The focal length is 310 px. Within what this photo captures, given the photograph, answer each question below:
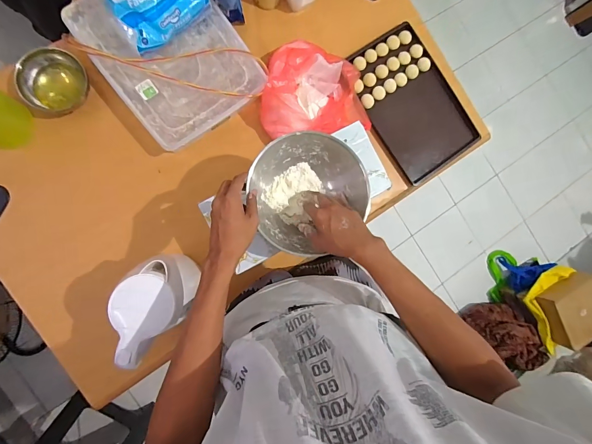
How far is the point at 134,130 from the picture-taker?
70.1 centimetres

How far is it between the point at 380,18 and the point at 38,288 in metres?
1.03

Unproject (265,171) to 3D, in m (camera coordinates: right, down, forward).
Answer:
(-0.058, -0.095, 0.583)

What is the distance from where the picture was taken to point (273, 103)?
0.68 metres

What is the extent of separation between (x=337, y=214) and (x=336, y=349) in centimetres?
22.9

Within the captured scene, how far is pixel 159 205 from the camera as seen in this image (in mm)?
717

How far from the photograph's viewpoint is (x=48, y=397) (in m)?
1.34

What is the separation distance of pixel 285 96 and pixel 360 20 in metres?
0.37

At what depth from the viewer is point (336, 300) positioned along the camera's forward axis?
1.691ft

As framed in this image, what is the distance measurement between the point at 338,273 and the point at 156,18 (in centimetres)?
61.5

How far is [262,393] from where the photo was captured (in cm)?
31.5

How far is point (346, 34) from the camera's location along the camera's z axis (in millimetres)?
812

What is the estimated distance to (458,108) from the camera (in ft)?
2.80

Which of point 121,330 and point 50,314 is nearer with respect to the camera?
point 121,330

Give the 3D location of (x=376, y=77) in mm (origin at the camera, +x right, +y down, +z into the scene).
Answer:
(210, -375, 809)

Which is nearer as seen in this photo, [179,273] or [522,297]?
[179,273]

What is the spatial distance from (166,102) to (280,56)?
0.879 ft

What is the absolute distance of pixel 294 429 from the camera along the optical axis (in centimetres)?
25.1

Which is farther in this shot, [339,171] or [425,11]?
[425,11]

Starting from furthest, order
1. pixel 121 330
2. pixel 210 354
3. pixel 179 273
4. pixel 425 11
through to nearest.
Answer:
pixel 425 11 → pixel 179 273 → pixel 121 330 → pixel 210 354

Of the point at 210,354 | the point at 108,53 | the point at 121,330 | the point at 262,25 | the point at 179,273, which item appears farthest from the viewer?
the point at 262,25

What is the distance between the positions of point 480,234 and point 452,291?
47.7 centimetres

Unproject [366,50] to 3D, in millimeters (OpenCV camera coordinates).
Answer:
(182, -446, 809)
